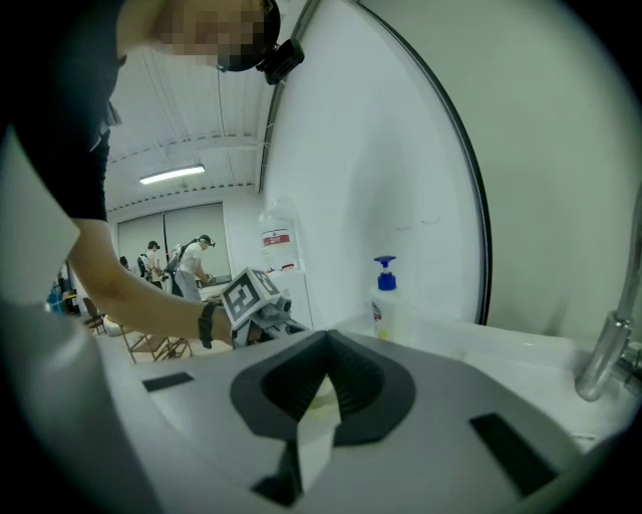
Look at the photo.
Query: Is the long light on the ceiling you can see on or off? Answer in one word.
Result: On
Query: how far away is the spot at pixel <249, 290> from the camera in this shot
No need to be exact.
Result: 8 inches
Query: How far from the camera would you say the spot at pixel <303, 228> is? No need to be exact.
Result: 40 inches
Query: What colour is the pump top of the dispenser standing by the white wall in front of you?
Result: The pump top is blue.
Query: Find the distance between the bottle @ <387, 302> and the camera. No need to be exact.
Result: 8 inches
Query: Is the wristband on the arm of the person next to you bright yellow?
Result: No, it's black.
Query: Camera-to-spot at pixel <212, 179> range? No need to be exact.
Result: 122 inches
